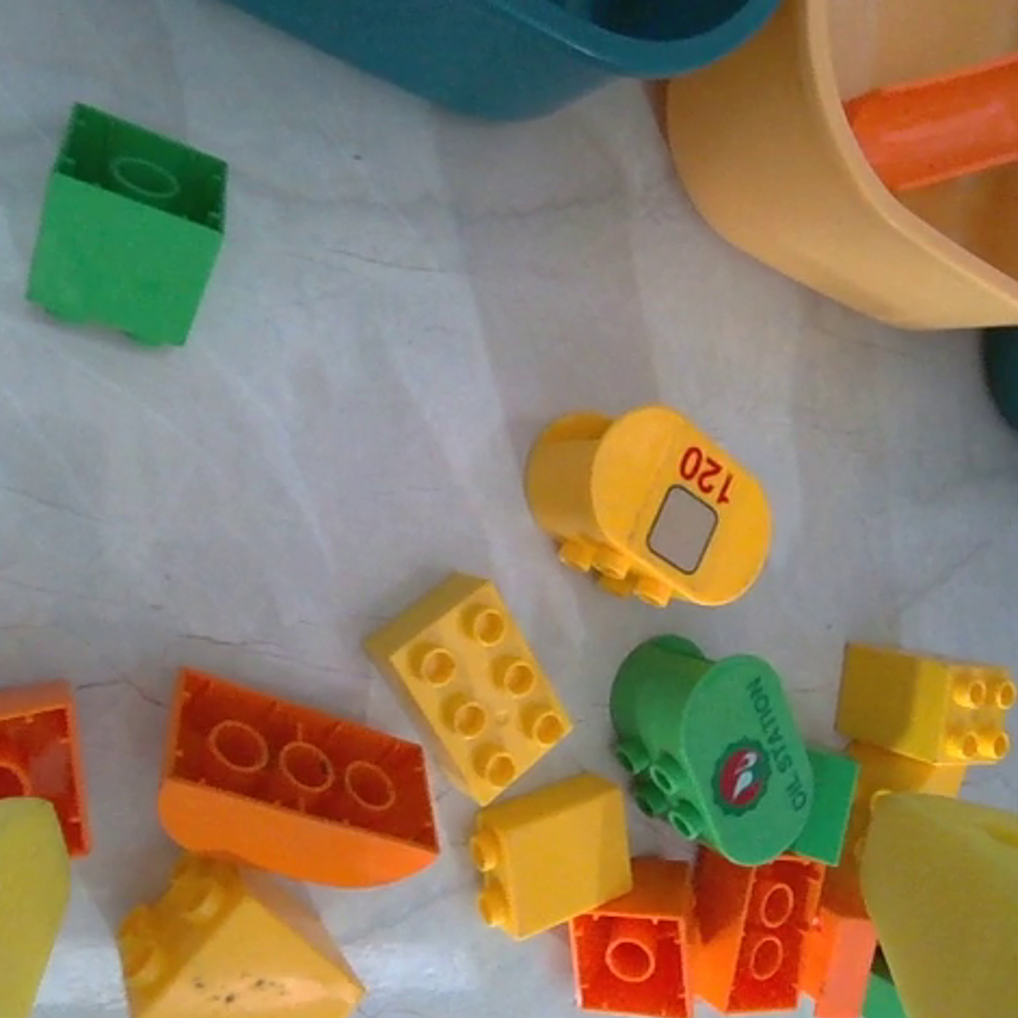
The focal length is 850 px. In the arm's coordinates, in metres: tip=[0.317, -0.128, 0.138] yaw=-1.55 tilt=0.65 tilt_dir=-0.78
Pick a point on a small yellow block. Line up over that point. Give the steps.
Small yellow block: pixel (552, 852)
Spot straight below the gripper: (228, 675)
Gap right in the image ≈ 0.083 m
Gap up in the image ≈ -0.055 m
Image right, in the arm's axes = (cos(yaw), sin(yaw)) = (cos(-1.55), sin(-1.55)) = (0.021, -1.000)
Image up, in the arm's axes = (-sin(yaw), cos(yaw)) = (1.000, 0.021)
Move = gap right · image right + gap up · image up = 0.083 · (0.021, -1.000) + (-0.055) · (1.000, 0.021) = (-0.053, -0.084) m
Target = tip + move = (0.317, -0.128) + (-0.053, -0.084) = (0.264, -0.212) m
Length of the move = √((-0.053)² + (-0.084)²) = 0.099 m
Lined up to begin with (within 0.02 m)? 0.099 ≥ 0.02, so no
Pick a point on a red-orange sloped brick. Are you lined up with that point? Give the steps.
Red-orange sloped brick: pixel (297, 781)
Spot straight below the gripper: (228, 675)
Gap right in the image ≈ 0.013 m
Gap up in the image ≈ -0.024 m
Image right, in the arm's axes = (cos(yaw), sin(yaw)) = (cos(-1.55), sin(-1.55)) = (0.021, -1.000)
Image up, in the arm's axes = (-sin(yaw), cos(yaw)) = (1.000, 0.021)
Move = gap right · image right + gap up · image up = 0.013 · (0.021, -1.000) + (-0.024) · (1.000, 0.021) = (-0.024, -0.014) m
Target = tip + move = (0.317, -0.128) + (-0.024, -0.014) = (0.293, -0.142) m
Length of the move = √((-0.024)² + (-0.014)²) = 0.028 m
Lined up (within 0.02 m)? 0.028 ≥ 0.02, so no
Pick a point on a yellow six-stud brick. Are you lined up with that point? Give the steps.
Yellow six-stud brick: pixel (474, 684)
Spot straight below the gripper: (228, 675)
Gap right in the image ≈ 0.057 m
Gap up in the image ≈ -0.006 m
Image right, in the arm's axes = (cos(yaw), sin(yaw)) = (cos(-1.55), sin(-1.55)) = (0.021, -1.000)
Image up, in the arm's axes = (-sin(yaw), cos(yaw)) = (1.000, 0.021)
Move = gap right · image right + gap up · image up = 0.057 · (0.021, -1.000) + (-0.006) · (1.000, 0.021) = (-0.005, -0.057) m
Target = tip + move = (0.317, -0.128) + (-0.005, -0.057) = (0.312, -0.185) m
Length of the move = √((-0.005)² + (-0.057)²) = 0.057 m
Lined up (within 0.02 m)? 0.057 ≥ 0.02, so no
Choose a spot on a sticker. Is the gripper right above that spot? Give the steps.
Sticker: pixel (740, 777)
Spot straight below the gripper: (228, 675)
Gap right in the image ≈ 0.132 m
Gap up in the image ≈ -0.038 m
Image right, in the arm's axes = (cos(yaw), sin(yaw)) = (cos(-1.55), sin(-1.55)) = (0.021, -1.000)
Image up, in the arm's axes = (-sin(yaw), cos(yaw)) = (1.000, 0.021)
Move = gap right · image right + gap up · image up = 0.132 · (0.021, -1.000) + (-0.038) · (1.000, 0.021) = (-0.035, -0.133) m
Target = tip + move = (0.317, -0.128) + (-0.035, -0.133) = (0.282, -0.261) m
Length of the move = √((-0.035)² + (-0.133)²) = 0.138 m
Lined up (within 0.02 m)? 0.138 ≥ 0.02, so no
